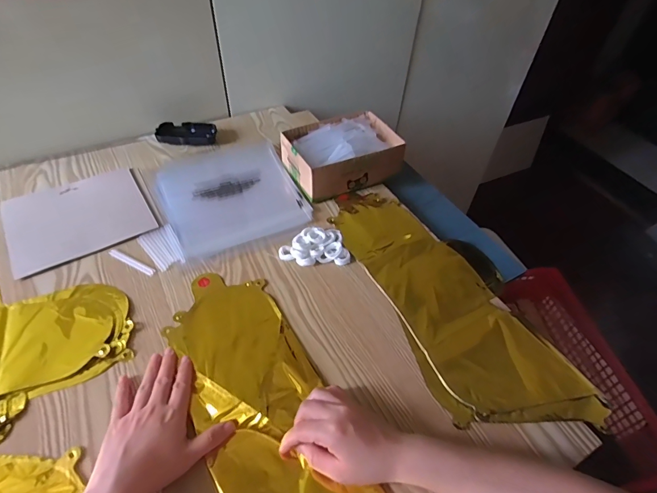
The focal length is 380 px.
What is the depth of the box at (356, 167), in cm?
66.5
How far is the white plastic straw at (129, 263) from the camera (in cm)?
53.3
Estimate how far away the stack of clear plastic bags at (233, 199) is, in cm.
65.8
